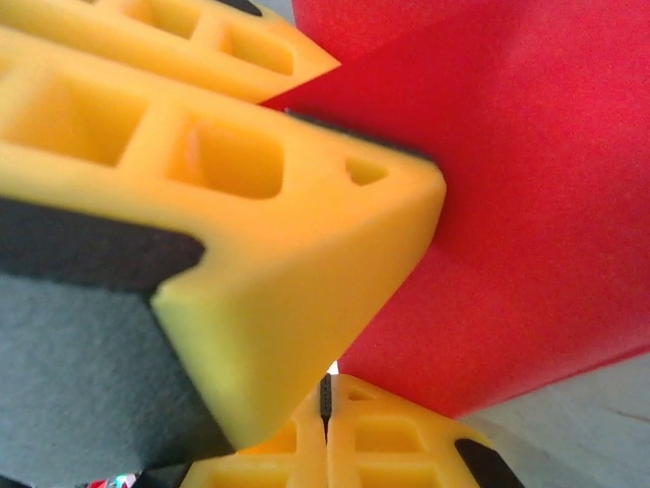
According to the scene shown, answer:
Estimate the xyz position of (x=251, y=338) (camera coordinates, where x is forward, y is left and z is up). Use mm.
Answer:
(33, 6, -8)

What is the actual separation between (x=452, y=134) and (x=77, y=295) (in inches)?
1.66

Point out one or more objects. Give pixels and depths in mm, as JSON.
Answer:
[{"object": "red paper", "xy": [528, 203], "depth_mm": 48}]

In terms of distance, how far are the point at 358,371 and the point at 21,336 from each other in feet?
0.210

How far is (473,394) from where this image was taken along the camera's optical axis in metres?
0.065

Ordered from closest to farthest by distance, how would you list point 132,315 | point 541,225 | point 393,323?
1. point 132,315
2. point 541,225
3. point 393,323

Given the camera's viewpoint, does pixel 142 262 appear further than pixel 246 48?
No

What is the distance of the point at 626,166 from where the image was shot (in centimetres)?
4.1

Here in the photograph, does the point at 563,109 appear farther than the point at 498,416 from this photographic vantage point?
No

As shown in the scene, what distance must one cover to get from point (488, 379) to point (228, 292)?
0.165 feet

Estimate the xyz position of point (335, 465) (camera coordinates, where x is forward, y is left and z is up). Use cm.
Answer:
(5.6, -0.2, -3.1)

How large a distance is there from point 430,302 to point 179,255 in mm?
45

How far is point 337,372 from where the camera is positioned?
8.6cm

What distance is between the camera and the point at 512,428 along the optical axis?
6.9 cm

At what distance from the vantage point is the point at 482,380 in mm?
63

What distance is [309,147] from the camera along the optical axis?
1.67 inches

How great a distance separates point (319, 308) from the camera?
40 millimetres

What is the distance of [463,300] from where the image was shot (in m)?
0.059
